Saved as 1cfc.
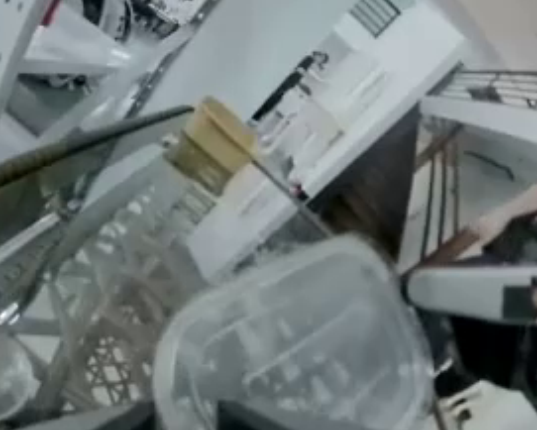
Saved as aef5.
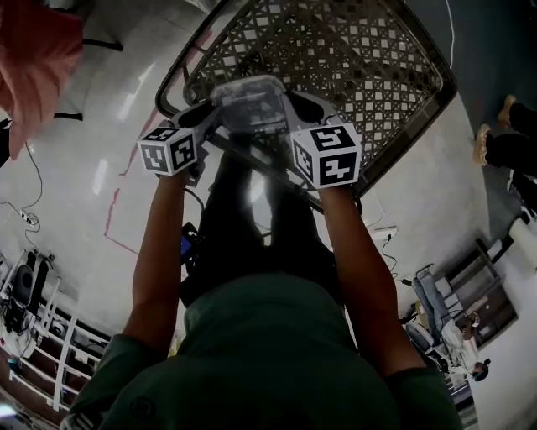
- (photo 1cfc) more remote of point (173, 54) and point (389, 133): Point (389, 133).
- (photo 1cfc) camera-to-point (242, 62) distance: 25.1 inches.
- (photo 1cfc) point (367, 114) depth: 119.0 inches.
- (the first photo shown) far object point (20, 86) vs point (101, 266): Point (20, 86).
